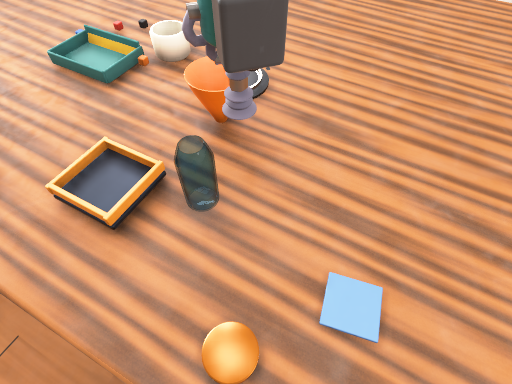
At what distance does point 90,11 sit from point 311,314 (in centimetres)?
99.7

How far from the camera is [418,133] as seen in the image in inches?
23.46

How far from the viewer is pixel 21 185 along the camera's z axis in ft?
1.698

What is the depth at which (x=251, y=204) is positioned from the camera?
0.496 metres

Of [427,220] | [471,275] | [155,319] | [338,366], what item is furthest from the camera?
[427,220]

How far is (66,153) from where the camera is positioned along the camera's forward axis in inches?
22.11

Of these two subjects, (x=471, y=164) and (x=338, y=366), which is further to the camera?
(x=471, y=164)

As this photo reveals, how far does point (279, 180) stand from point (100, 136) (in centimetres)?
34.5

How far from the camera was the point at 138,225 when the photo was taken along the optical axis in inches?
18.58

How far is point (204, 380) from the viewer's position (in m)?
0.351

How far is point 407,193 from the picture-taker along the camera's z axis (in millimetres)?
510

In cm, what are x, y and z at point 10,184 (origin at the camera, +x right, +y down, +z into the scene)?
(-40.2, -1.2, 51.9)

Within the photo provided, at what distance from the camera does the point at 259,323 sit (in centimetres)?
38.8

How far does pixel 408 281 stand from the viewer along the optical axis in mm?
421

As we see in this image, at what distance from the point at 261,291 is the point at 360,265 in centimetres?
14.1

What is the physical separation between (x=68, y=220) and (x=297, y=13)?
799 mm

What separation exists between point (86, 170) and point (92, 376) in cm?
83.7

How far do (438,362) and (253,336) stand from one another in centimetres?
21.4

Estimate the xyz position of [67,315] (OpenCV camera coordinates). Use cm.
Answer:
(-23.4, 15.3, 39.3)

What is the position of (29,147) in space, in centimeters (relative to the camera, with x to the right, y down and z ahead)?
(-40.8, -8.0, 57.1)

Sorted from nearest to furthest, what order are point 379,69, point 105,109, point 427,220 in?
point 427,220
point 105,109
point 379,69

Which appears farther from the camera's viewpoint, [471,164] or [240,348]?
[471,164]

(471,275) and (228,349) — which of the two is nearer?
(228,349)
